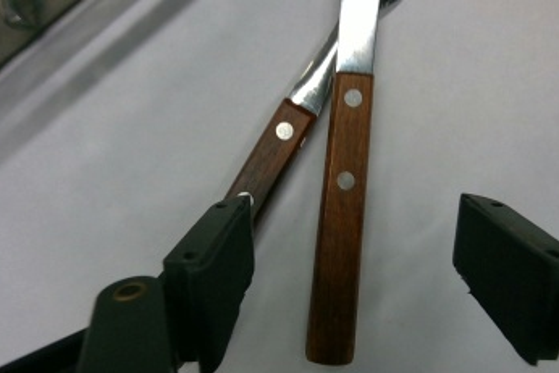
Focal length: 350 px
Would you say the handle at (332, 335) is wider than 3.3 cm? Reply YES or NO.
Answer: NO
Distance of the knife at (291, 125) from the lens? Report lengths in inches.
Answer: 4.6
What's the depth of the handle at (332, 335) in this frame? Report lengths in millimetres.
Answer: 115
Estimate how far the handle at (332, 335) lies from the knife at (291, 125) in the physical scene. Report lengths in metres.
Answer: 0.071
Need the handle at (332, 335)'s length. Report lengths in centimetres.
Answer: 9.6
